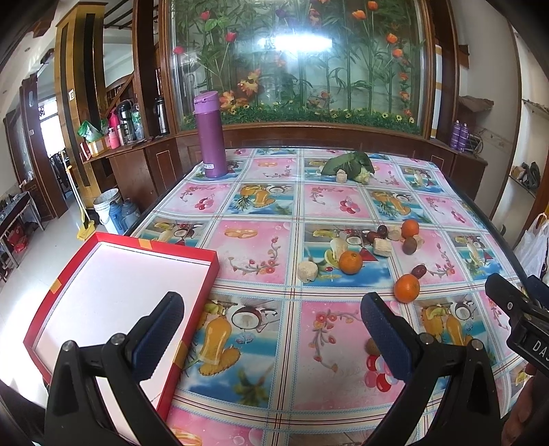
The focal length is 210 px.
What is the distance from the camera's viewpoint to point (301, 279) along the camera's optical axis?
25.4 centimetres

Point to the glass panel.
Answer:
[295,43]

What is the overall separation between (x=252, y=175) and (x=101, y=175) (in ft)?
6.29

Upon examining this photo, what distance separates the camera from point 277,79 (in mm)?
1080

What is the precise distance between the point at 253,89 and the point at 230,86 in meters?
0.16

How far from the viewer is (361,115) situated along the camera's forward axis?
115.8cm

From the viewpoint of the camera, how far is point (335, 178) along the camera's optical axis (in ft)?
1.60

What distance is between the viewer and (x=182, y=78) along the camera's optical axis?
1.08 meters

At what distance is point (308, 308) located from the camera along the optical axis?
225mm

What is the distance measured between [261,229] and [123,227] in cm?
160.0

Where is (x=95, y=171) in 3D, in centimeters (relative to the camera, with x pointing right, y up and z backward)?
(-166.8, 56.9, -141.2)

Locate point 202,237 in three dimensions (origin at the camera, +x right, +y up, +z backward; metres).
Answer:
(-0.114, -0.008, -0.335)

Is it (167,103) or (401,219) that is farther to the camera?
(167,103)

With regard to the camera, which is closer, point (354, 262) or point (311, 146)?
point (354, 262)

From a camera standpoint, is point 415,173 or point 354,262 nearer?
point 354,262

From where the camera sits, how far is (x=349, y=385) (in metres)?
0.15

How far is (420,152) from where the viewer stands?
3.776ft

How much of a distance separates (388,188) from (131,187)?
171.0cm
